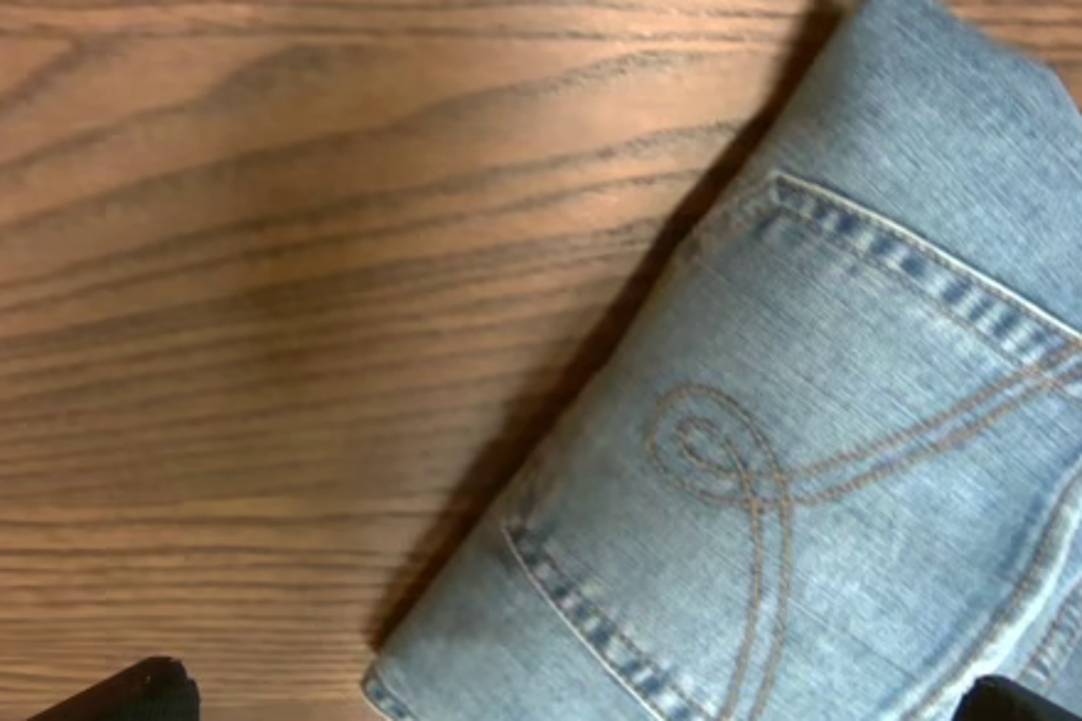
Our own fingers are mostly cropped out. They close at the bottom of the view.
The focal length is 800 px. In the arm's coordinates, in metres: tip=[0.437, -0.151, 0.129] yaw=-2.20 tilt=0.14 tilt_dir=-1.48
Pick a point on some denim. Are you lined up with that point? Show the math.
Denim: at (930, 461)
Where the gripper would land: (526, 370)
Offset right in the picture ≈ 0.089 m
Offset up in the picture ≈ -0.005 m
Picture right, in the arm's axes = (cos(yaw), sin(yaw)) = (cos(-2.20), sin(-2.20)) = (-0.589, -0.808)
Picture up, in the arm's axes = (-sin(yaw), cos(yaw)) = (0.808, -0.589)
Move = offset right × picture right + offset up × picture up = 0.089 × (-0.589, -0.808) + (-0.005) × (0.808, -0.589) = (-0.056, -0.069) m
New position = tip + move = (0.437, -0.151) + (-0.056, -0.069) = (0.381, -0.220) m
Length of the move = √((-0.056)² + (-0.069)²) = 0.089 m
Lined up (within 0.02 m)? 0.089 ≥ 0.02, so no
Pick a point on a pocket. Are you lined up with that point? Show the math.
Pocket: at (805, 485)
Where the gripper would land: (526, 370)
Offset right in the picture ≈ 0.062 m
Offset up in the picture ≈ -0.012 m
Picture right, in the arm's axes = (cos(yaw), sin(yaw)) = (cos(-2.20), sin(-2.20)) = (-0.589, -0.808)
Picture up, in the arm's axes = (-sin(yaw), cos(yaw)) = (0.808, -0.589)
Move = offset right × picture right + offset up × picture up = 0.062 × (-0.589, -0.808) + (-0.012) × (0.808, -0.589) = (-0.046, -0.043) m
New position = tip + move = (0.437, -0.151) + (-0.046, -0.043) = (0.391, -0.194) m
Length of the move = √((-0.046)² + (-0.043)²) = 0.063 m
Lined up (within 0.02 m)? 0.063 ≥ 0.02, so no
